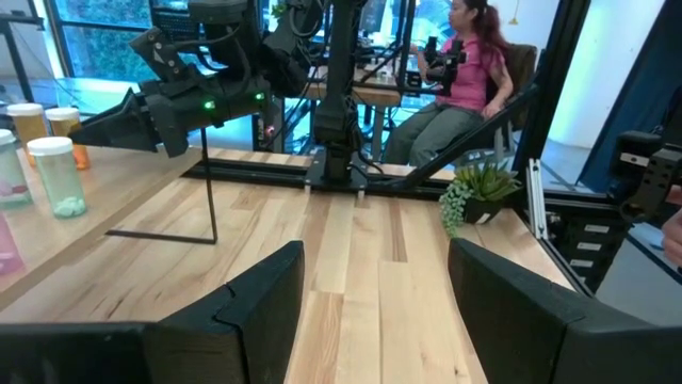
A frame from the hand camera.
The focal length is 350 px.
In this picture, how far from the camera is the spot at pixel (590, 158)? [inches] 117.3
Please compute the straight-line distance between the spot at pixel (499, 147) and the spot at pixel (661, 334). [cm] 67.8
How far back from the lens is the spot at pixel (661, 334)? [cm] 4.2
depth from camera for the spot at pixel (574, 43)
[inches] 22.2
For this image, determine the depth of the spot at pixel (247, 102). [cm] 40.7
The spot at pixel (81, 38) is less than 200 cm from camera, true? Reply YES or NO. NO
